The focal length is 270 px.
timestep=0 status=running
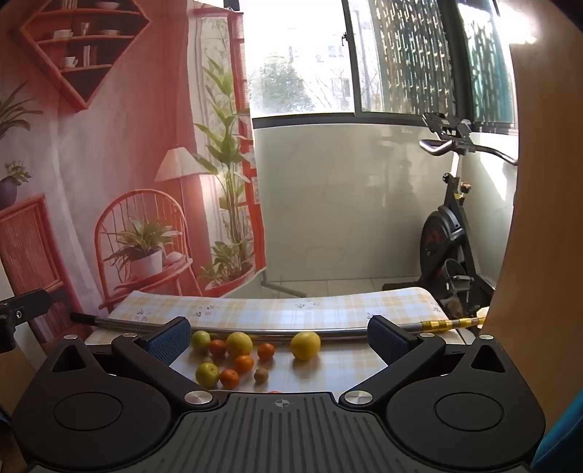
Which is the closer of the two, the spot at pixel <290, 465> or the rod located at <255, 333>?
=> spot at pixel <290, 465>
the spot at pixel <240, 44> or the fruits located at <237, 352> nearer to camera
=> fruits located at <237, 352>
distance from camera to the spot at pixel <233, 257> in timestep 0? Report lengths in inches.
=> 53.3
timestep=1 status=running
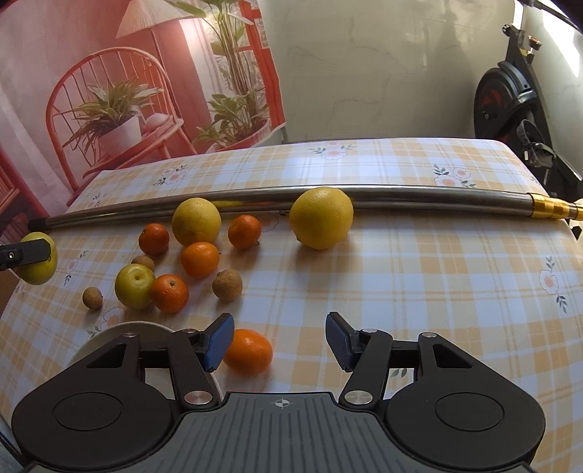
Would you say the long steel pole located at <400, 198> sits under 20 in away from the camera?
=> yes
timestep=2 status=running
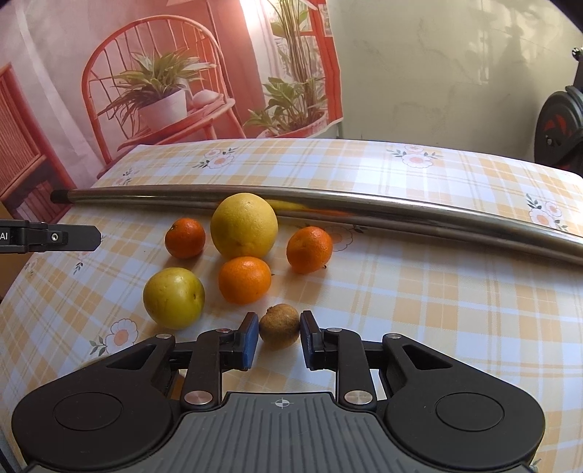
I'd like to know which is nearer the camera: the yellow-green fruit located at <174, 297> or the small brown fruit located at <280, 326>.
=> small brown fruit
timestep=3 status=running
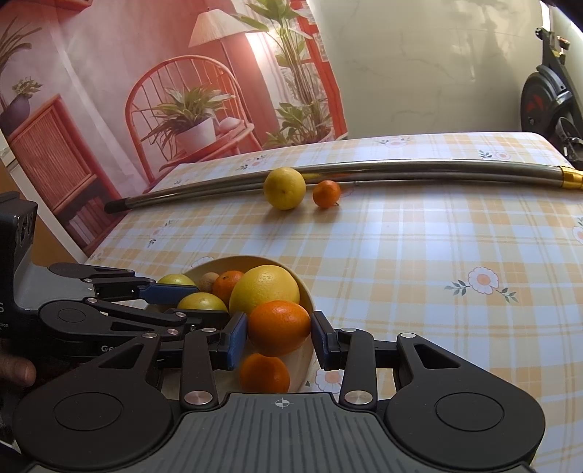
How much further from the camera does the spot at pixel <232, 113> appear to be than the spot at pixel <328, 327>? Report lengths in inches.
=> 29.2
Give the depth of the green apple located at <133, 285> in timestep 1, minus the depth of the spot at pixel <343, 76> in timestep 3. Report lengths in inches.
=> -33.5
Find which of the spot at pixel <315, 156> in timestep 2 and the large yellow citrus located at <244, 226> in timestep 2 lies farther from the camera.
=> spot at pixel <315, 156> in timestep 2
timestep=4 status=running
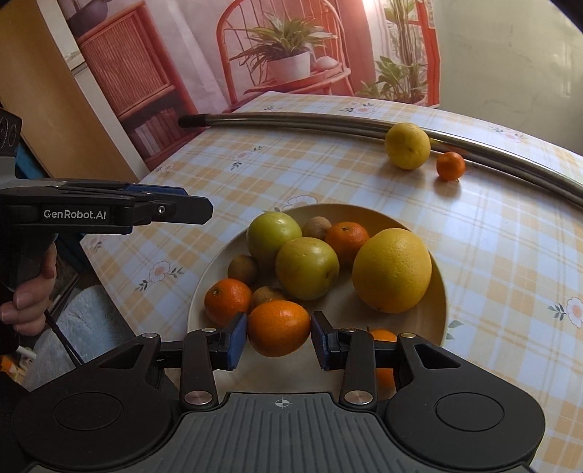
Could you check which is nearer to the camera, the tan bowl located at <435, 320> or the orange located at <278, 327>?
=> orange
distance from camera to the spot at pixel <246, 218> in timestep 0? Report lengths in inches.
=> 54.6
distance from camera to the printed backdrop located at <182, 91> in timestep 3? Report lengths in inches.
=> 28.1
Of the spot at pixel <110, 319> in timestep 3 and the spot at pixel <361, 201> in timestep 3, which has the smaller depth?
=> spot at pixel <110, 319> in timestep 3
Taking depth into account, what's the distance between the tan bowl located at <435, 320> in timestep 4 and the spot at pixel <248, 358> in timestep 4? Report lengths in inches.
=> 5.5
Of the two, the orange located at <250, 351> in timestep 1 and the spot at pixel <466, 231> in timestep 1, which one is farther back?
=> spot at pixel <466, 231> in timestep 1
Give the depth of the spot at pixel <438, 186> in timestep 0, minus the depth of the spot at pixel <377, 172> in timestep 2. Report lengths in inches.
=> 46.3
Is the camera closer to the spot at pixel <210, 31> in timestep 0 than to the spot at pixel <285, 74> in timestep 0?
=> yes
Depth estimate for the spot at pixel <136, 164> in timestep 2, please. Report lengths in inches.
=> 18.1
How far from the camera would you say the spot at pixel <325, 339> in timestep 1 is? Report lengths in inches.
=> 8.2
